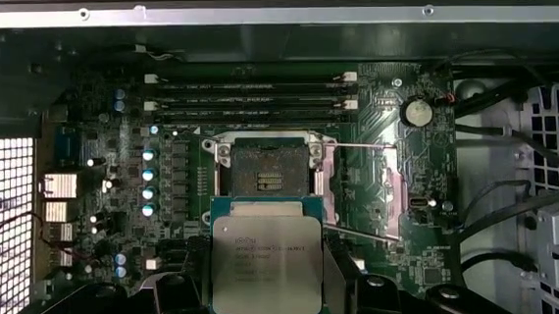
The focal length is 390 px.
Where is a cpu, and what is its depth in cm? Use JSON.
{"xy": [267, 266], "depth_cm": 15.0}
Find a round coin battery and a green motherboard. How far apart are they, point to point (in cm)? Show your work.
Round coin battery: pixel (415, 112), depth ≈ 29.3 cm
Green motherboard: pixel (99, 155), depth ≈ 30.2 cm
Offset in the image plane ≈ 24.4 cm
Depth offset = 30.2 − 29.3 = 0.9 cm
Straight-line distance = √(offset in the image plane² + depth offset²) = √(24.4² + 0.9²) = 24.4 cm
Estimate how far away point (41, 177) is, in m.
0.272
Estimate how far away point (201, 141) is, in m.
0.301
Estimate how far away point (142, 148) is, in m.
0.301
